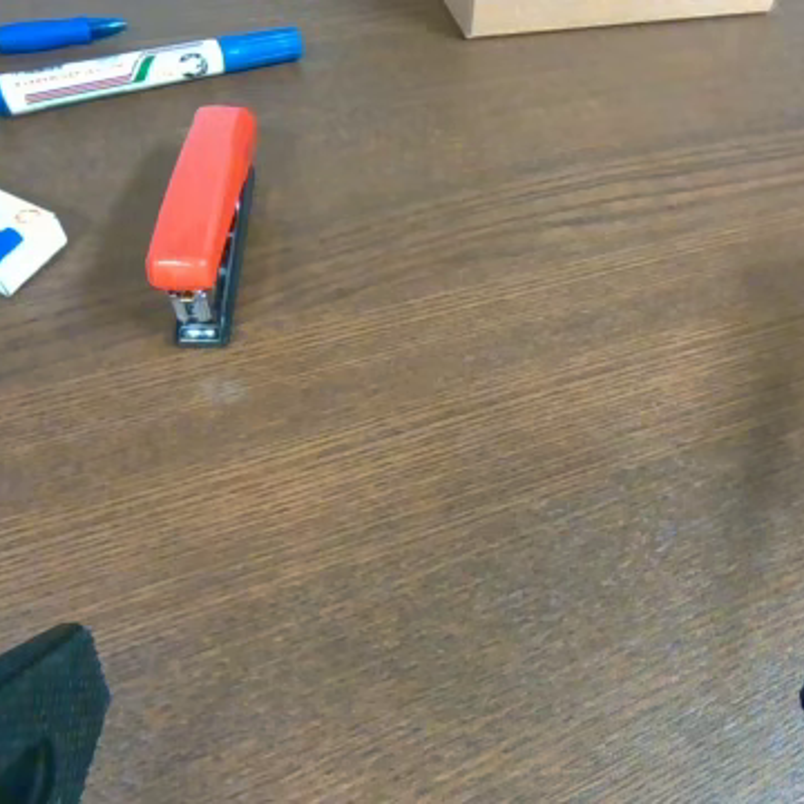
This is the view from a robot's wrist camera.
### Would you be wrong to say the red stapler is in neither the centre nor the right of the picture?
no

### To line up the gripper with the red stapler, which way, left or right, should the red stapler be moved in the camera's view?
right

